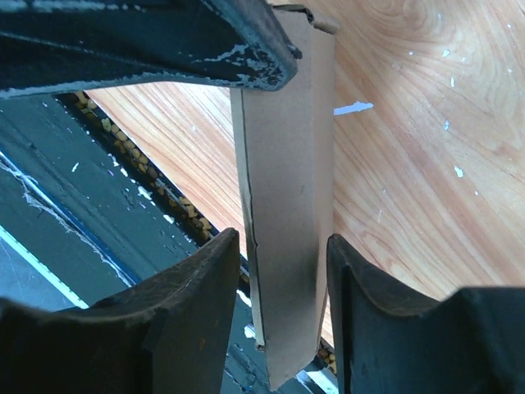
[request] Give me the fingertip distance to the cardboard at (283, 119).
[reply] 6.0 cm
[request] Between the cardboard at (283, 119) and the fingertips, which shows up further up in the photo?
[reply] the cardboard at (283, 119)
